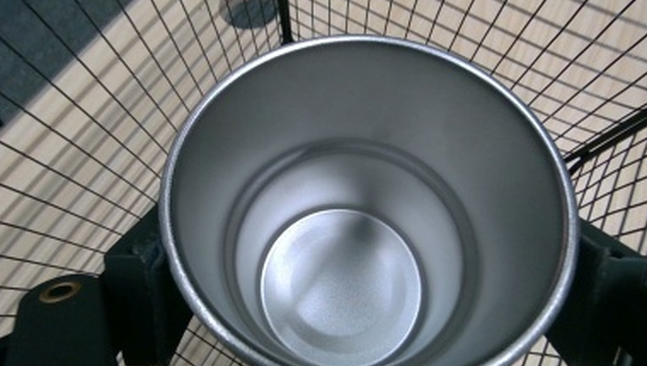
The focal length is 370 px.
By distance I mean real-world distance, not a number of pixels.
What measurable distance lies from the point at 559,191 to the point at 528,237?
11 mm

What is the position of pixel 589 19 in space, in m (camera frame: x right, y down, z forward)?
(0.213, -0.131, 0.294)

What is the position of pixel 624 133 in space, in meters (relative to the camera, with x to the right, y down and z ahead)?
(0.147, -0.024, 0.181)

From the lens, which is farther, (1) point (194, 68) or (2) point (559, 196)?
(1) point (194, 68)

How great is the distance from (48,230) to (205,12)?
0.196 meters

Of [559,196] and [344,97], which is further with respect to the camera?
[344,97]

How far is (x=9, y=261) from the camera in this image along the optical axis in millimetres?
222

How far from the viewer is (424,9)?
297 millimetres

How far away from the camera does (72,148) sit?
24.6 centimetres

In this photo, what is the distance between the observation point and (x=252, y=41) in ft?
0.931

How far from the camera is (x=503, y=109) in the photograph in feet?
0.240

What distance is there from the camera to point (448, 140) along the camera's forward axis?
0.087m

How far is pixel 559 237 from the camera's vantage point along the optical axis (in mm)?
62

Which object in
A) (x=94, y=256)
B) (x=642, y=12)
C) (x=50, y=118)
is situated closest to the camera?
(x=94, y=256)

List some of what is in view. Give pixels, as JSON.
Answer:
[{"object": "cup", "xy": [366, 222]}]

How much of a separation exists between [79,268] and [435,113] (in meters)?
0.229

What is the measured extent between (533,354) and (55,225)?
29.7 centimetres

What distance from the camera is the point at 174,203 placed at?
0.064 metres
